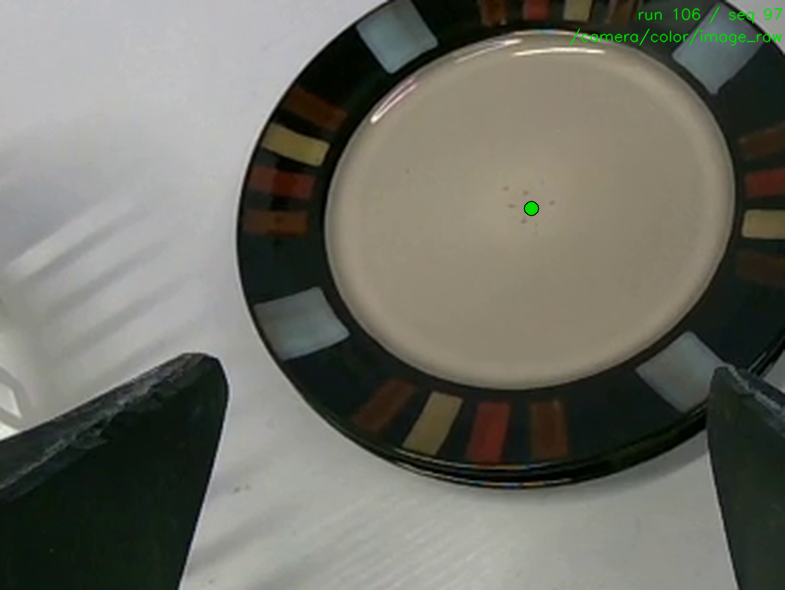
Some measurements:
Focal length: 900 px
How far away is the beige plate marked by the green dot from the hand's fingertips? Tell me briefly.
About 20.7 cm.
